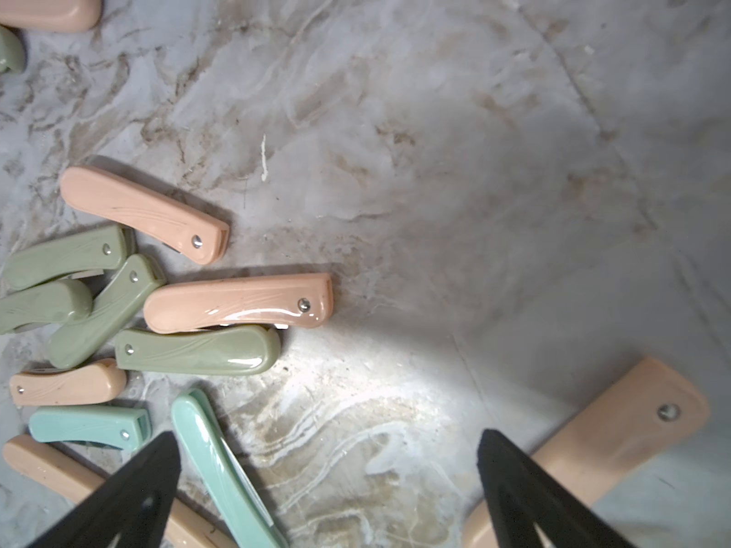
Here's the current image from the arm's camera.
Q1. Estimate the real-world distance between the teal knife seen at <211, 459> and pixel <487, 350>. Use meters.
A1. Roughly 0.139 meters in a straight line.

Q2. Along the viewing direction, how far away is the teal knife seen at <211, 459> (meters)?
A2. Roughly 0.148 meters from the viewpoint.

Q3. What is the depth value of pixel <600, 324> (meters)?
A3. The camera is 0.116 meters from pixel <600, 324>.

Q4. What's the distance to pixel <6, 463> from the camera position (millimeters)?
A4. Pixel <6, 463> sits about 203 millimeters away.

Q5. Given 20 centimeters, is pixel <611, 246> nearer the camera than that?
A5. yes

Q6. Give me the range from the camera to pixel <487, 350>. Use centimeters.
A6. About 12.4 centimeters.

